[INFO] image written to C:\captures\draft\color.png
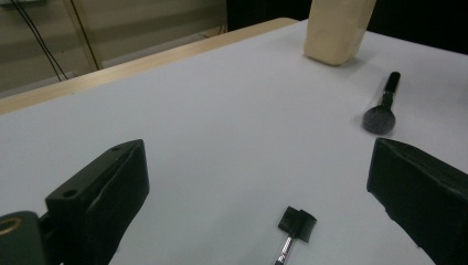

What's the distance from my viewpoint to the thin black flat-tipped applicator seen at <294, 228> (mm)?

About 192 millimeters.

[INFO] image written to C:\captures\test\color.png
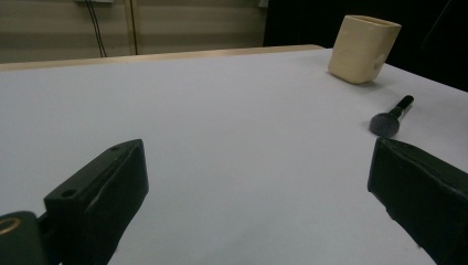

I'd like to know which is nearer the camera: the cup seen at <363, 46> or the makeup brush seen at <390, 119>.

The makeup brush.

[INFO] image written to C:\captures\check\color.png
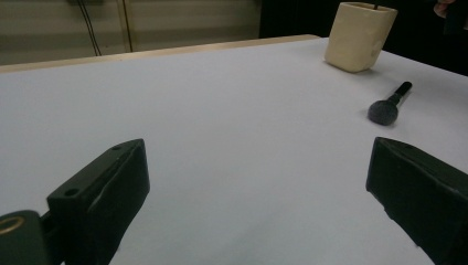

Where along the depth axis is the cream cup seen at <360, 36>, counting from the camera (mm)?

About 413 millimeters.

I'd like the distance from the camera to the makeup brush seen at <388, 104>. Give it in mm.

About 307 millimeters.

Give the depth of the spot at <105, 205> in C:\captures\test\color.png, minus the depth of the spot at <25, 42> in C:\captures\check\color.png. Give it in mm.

-1056 millimeters.

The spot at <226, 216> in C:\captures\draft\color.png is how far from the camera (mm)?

About 200 millimeters.

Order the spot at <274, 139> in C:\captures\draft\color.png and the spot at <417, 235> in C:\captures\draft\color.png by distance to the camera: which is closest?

The spot at <417, 235> in C:\captures\draft\color.png.

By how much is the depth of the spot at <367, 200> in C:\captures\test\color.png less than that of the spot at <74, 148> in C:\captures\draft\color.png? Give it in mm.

38 millimeters.

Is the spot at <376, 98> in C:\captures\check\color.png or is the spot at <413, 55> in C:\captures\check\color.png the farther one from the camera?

The spot at <413, 55> in C:\captures\check\color.png.

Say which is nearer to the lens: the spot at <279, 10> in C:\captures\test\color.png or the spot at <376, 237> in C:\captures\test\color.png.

The spot at <376, 237> in C:\captures\test\color.png.

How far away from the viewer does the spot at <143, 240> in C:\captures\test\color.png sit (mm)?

About 163 millimeters.

